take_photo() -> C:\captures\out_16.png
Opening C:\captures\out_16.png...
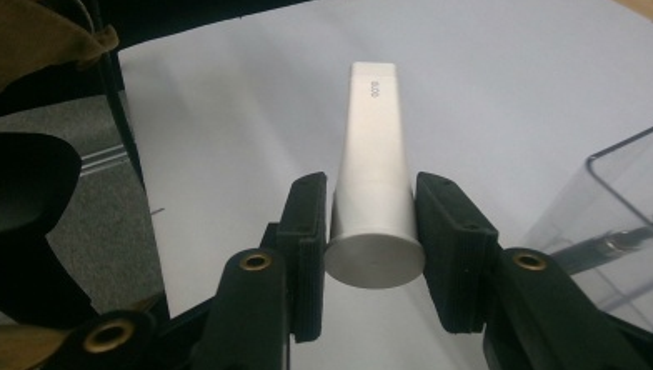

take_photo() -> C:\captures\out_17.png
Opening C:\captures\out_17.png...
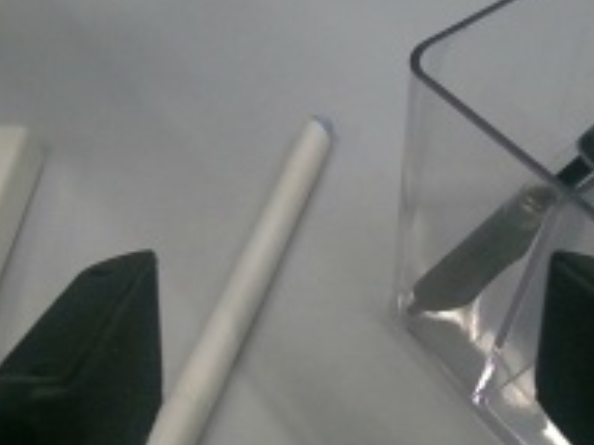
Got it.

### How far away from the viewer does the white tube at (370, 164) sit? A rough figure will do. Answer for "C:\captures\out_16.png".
approximately 0.10 m

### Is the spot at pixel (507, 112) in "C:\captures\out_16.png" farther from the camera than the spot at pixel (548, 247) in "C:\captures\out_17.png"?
yes

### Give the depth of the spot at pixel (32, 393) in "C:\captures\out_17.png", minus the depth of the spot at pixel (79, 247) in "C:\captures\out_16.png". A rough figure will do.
-0.91 m

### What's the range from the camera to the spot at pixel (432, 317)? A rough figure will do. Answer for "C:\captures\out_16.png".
approximately 0.20 m

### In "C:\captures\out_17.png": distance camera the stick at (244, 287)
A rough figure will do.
approximately 0.22 m

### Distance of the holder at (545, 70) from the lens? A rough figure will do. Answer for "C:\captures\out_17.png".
approximately 0.17 m

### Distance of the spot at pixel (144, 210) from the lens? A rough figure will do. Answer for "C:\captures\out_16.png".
approximately 1.03 m

